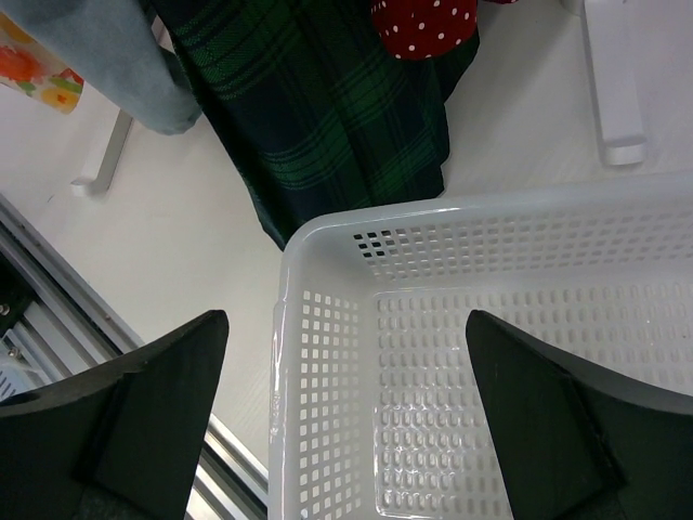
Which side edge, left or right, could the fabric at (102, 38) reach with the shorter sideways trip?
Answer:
Left
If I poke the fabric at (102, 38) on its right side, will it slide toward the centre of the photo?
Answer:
No
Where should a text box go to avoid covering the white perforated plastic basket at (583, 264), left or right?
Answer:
Left
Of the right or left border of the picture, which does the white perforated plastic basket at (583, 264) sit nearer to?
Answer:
Right
